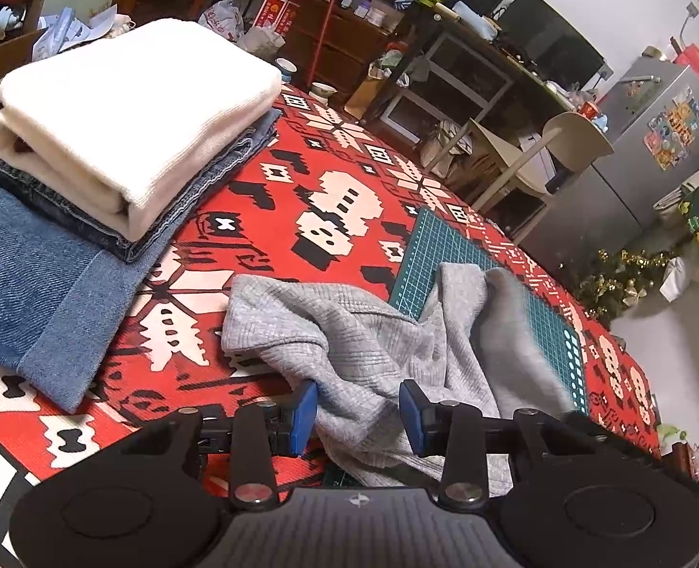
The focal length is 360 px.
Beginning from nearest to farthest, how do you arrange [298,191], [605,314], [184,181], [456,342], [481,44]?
[184,181]
[456,342]
[298,191]
[481,44]
[605,314]

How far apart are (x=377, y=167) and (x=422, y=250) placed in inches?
4.99

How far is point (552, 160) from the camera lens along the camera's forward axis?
58.74 inches

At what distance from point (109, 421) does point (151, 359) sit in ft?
0.14

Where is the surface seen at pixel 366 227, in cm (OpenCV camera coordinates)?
(1.5, -5.1, 32.2)

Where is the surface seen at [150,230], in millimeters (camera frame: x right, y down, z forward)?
(-113, -32, 179)

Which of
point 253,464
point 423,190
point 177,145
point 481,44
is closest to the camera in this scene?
point 253,464

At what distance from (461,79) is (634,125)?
0.92m

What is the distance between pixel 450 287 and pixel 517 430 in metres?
0.19

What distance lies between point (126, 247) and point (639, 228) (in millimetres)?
2035

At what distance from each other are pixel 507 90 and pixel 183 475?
201.9 centimetres

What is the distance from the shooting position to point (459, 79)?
1611 mm

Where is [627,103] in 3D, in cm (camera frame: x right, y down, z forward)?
(135.6, -92.5, 119.8)

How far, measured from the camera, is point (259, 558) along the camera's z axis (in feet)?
0.14

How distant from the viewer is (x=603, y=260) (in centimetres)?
141.3

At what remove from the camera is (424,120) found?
1807 millimetres

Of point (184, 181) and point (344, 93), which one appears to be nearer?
point (184, 181)

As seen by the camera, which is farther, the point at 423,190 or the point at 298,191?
the point at 423,190

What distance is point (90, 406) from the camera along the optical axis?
0.435ft

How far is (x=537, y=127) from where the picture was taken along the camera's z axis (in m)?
1.46

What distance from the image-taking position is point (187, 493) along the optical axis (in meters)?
0.05

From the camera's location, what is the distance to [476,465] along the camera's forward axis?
0.07 meters

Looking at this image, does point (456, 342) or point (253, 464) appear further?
point (456, 342)
